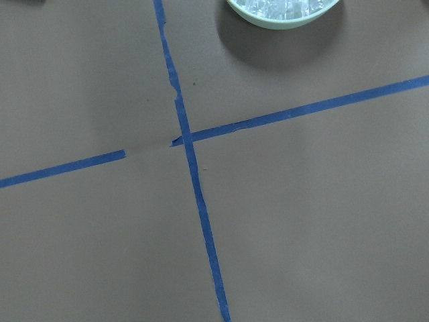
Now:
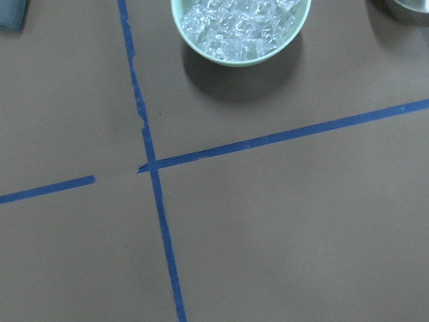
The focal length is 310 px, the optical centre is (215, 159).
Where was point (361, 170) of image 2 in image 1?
[409, 138]
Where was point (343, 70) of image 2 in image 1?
[389, 34]
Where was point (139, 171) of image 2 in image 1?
[172, 144]
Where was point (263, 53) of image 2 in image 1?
[309, 12]
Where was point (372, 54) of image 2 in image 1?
[419, 16]
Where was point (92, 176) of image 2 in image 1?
[123, 151]
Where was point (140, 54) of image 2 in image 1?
[172, 21]
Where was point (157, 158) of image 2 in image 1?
[191, 131]
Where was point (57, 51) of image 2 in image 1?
[83, 20]
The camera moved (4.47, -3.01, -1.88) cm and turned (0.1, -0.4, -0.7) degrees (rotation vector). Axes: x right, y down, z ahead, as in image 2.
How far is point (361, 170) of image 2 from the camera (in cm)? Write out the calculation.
In image 1: (409, 138)
Lens distortion: small
Without the rotation = (409, 138) rotated by (-0.1, 0.4, 0.7) degrees = (412, 141)
Parallax in x = 412 - 361 = 51 px
Pixels from centre = 412 - 215 = 197 px
Depth = (focal length * move right - pixels from centre * move ahead) / parallax = (310 * 4.47 - 197 * (-1.88)) / 51 = (1385.7 - (-370.36)) / 51 = 1756.06 / 51 = 34.4 cm
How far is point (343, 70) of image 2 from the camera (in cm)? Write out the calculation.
In image 1: (389, 34)
Lens distortion: small
Without the rotation = (389, 34) rotated by (-0.1, 0.4, 0.7) degrees = (393, 36)
Parallax in x = 393 - 343 = 50 px
Pixels from centre = 393 - 215 = 178 px
Depth = (focal length * move right - pixels from centre * move ahead) / parallax = (310 * 4.47 - 178 * (-1.88)) / 50 = (1385.7 - (-334.64)) / 50 = 1720.34 / 50 = 34.4 cm
